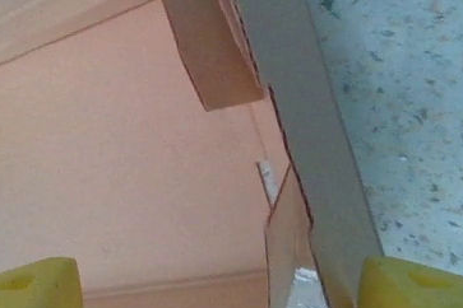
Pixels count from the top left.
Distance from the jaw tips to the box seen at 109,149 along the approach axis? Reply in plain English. 3.6 inches from the fingertips.
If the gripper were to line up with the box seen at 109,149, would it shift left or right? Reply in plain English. I'd say left.
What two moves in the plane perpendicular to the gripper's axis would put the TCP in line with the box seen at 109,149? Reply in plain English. Go 1.6 inches left and 1.1 inches down.
